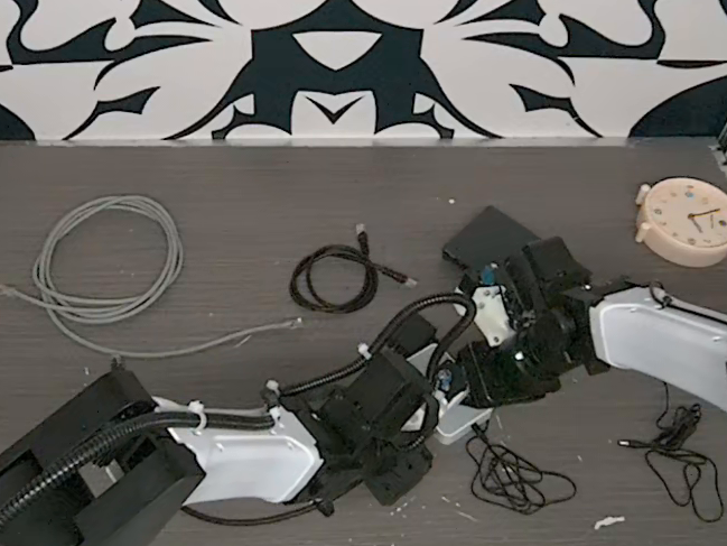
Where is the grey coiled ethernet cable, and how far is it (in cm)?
(71, 311), 104.9 cm
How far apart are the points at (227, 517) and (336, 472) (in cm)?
23.7
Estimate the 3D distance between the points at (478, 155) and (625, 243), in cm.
25.4
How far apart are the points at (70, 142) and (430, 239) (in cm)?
56.3
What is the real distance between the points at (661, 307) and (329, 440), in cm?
28.6
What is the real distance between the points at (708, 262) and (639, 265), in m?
0.090
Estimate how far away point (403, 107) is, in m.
1.249
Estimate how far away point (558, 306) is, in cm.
75.0
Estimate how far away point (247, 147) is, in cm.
128.4
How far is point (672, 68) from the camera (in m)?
1.190
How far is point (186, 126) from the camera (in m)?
1.271
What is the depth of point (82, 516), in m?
0.491
